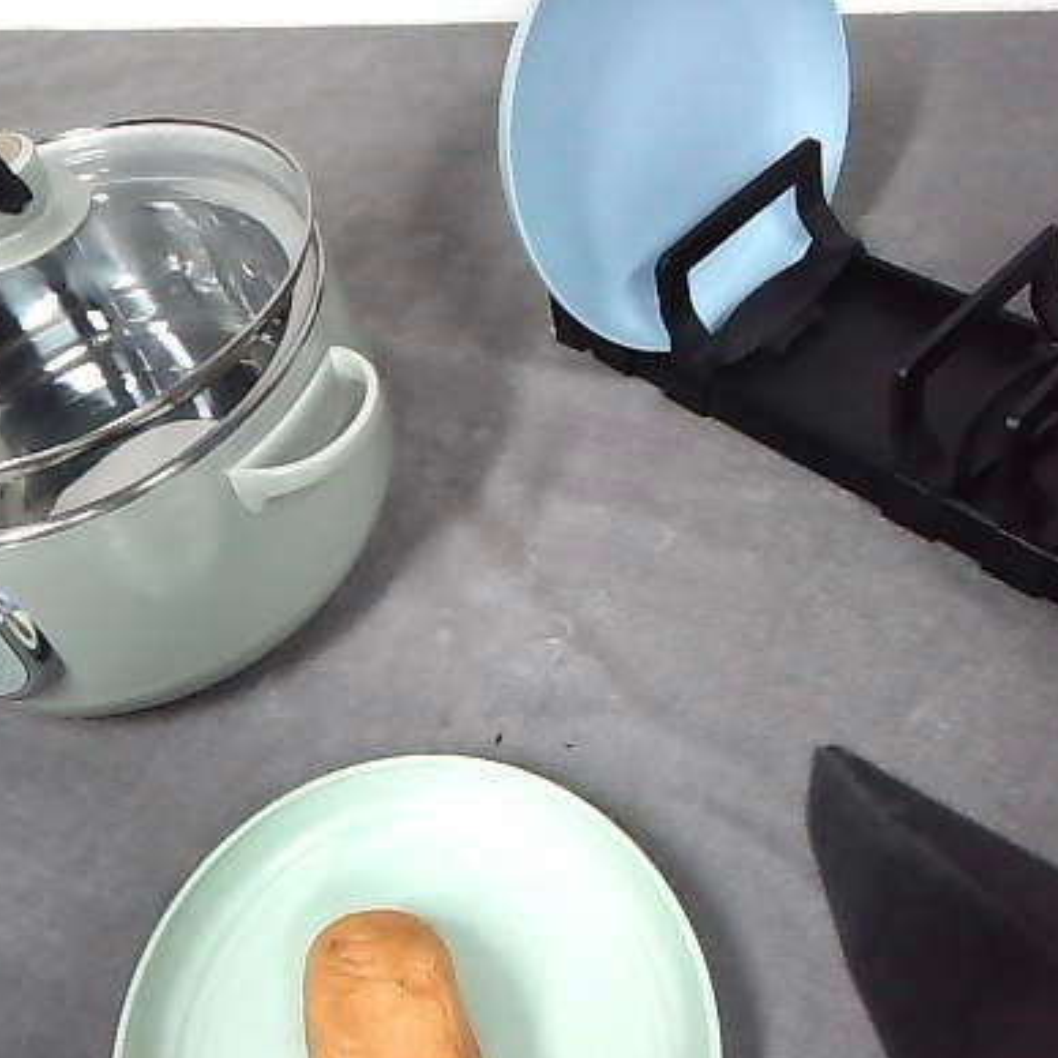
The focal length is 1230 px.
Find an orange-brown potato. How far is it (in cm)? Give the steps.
Position in the image: (394, 1056)
Edges: (310, 1051), (468, 1025)
Size in the image = √((468 − 310)² + (1051 − 1025)²) = 160 px
True size ≈ 4.9 cm
Depth = focal length × true size / size in the image = 1230 × 4.9 / 160 = 37.7 cm
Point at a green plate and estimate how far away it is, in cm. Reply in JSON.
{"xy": [582, 969], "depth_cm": 42.0}
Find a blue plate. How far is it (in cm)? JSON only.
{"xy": [680, 47], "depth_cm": 55.9}
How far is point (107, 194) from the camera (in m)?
0.575
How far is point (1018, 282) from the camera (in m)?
0.489
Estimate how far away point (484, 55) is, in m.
0.823
